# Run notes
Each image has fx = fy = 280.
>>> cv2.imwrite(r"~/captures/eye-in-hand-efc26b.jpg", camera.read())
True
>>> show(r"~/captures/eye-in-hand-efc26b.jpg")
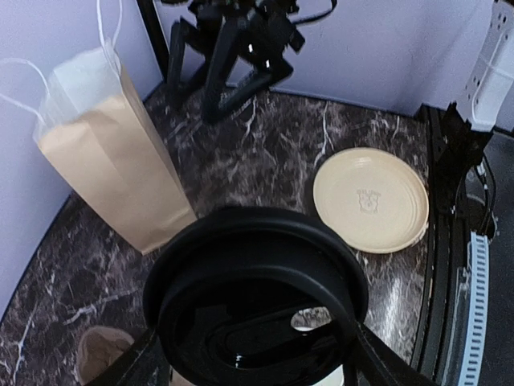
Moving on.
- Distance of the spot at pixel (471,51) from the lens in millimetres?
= 404
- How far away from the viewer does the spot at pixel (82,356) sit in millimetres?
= 298
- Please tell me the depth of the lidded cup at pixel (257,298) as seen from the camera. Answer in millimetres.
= 82
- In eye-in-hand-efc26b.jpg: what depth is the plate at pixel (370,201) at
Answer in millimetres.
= 432
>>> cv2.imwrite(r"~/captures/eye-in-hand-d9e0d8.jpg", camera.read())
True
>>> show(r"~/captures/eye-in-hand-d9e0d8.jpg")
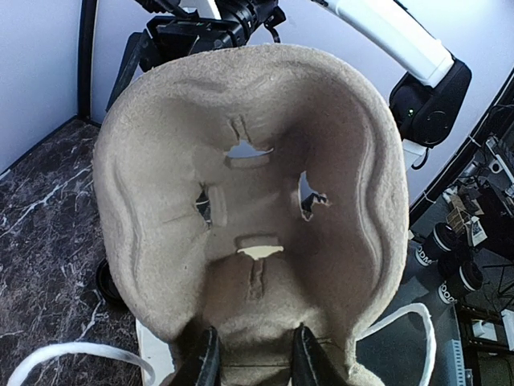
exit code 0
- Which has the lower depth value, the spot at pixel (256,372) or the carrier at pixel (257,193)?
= spot at pixel (256,372)
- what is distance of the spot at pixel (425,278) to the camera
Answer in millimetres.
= 637
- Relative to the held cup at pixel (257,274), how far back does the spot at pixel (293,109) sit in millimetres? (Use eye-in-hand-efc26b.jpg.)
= 516
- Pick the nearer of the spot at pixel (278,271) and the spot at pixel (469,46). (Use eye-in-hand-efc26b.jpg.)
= spot at pixel (278,271)
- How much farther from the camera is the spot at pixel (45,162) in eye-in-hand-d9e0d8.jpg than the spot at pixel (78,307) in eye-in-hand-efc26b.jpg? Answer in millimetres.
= 134
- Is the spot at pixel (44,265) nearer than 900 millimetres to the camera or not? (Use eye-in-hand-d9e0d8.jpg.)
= Yes.
